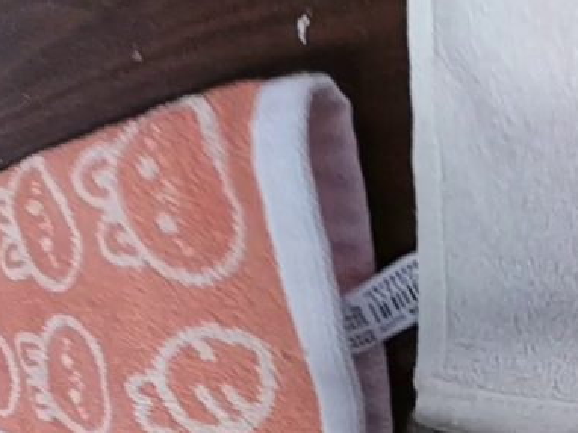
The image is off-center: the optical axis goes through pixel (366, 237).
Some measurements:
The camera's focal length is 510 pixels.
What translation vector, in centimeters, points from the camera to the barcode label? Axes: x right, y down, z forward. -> (0.3, 1.6, 11.6)
